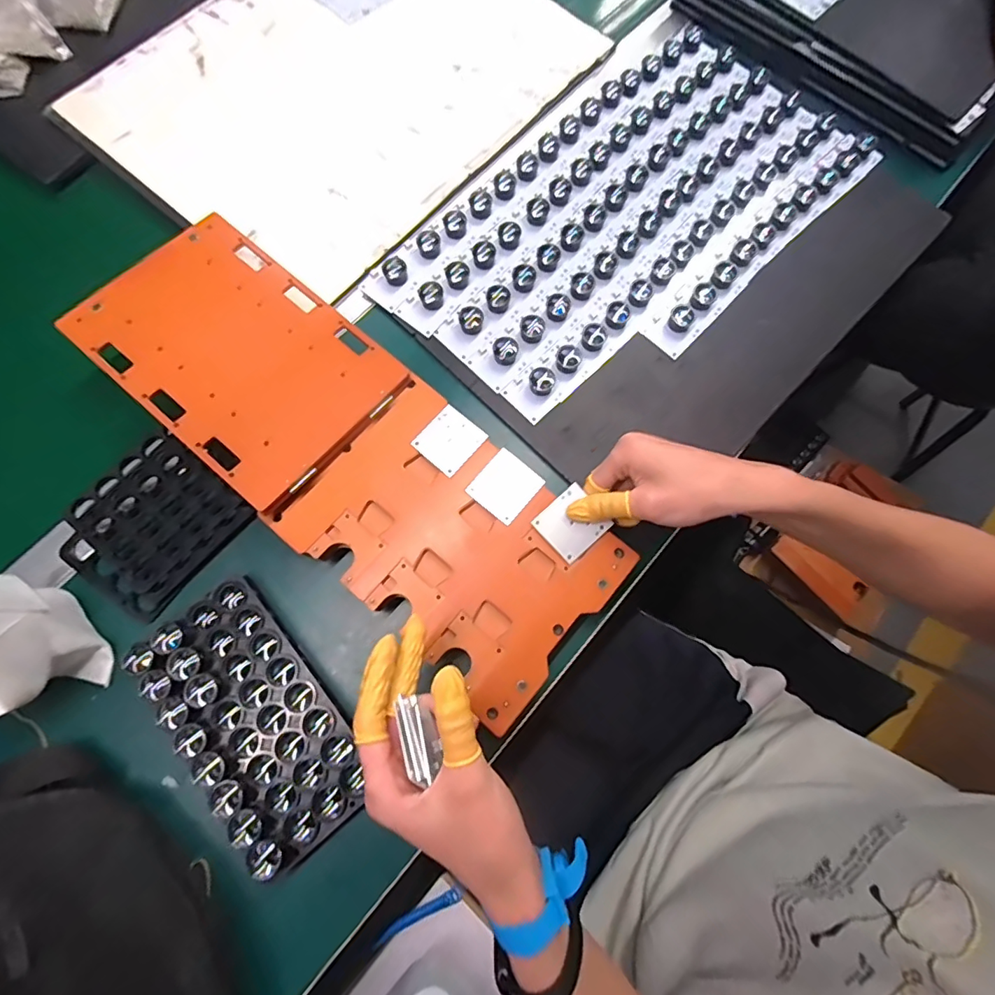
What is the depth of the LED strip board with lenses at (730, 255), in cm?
50.3
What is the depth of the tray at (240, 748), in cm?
37.0
